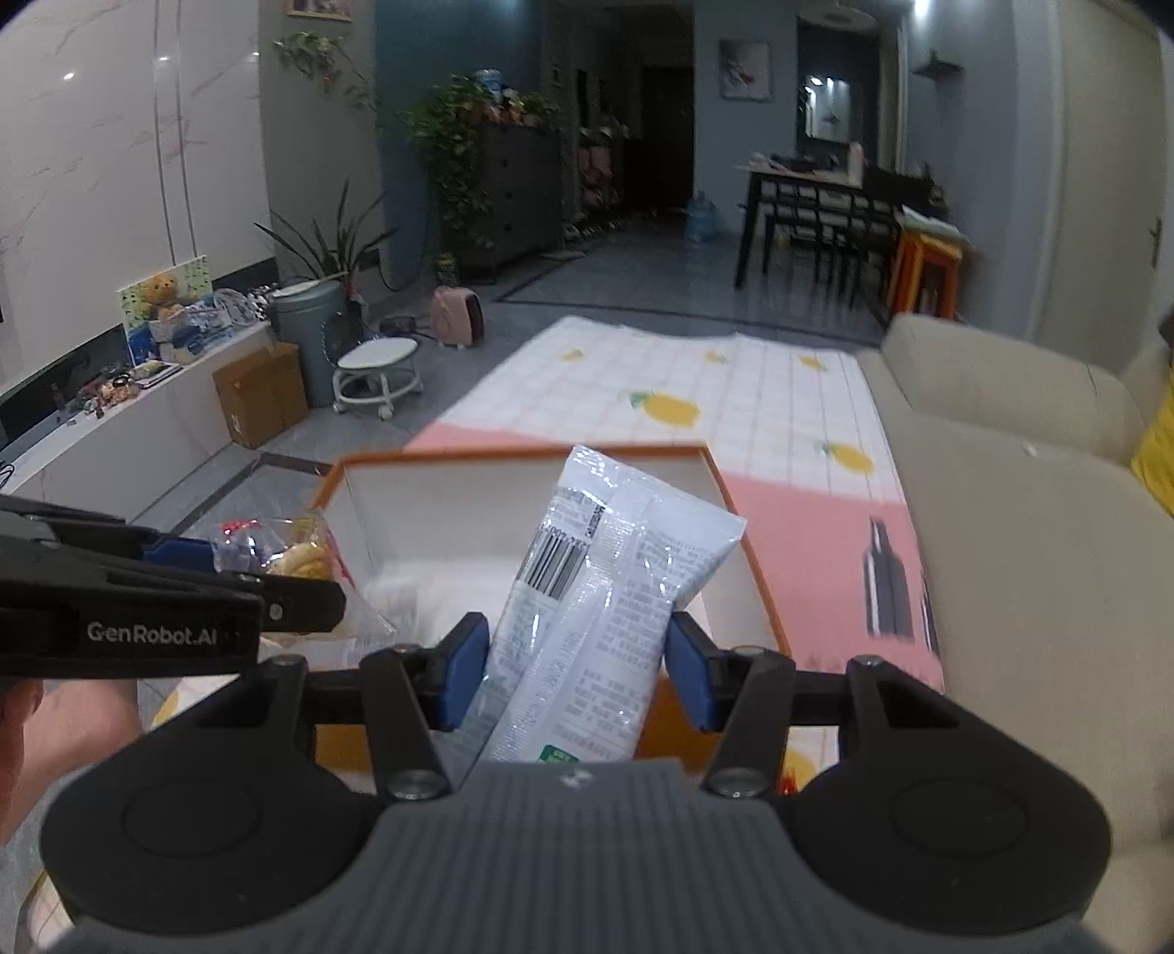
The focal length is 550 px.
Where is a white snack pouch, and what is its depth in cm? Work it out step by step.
Location: (625, 548)
Endpoints: (506, 606), (655, 677)
Size in the image = sqrt((655 - 506)^2 + (677 - 606)^2) = 165 px
Actual size: about 4.4 cm
Distance = focal length * actual size / size in the image = 550 * 4.4 / 165 = 14.7 cm
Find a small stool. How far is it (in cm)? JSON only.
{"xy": [376, 359], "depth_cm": 153.9}
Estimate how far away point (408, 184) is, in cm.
239.9
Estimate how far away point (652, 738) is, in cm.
27.3
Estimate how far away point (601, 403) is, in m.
0.737
